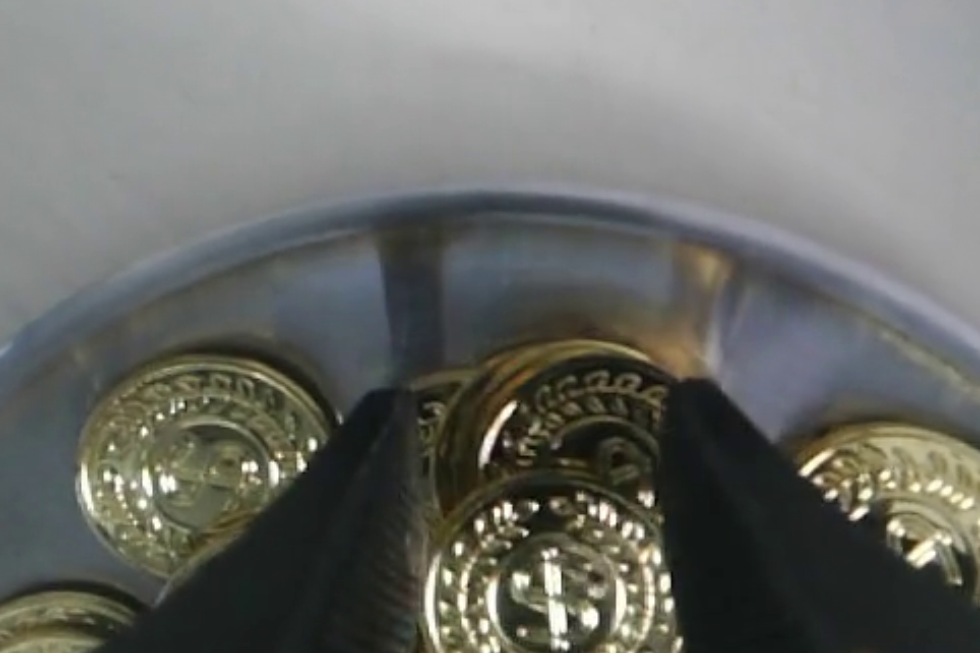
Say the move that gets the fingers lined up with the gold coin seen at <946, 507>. 0.048 metres to the right, 0.003 metres down
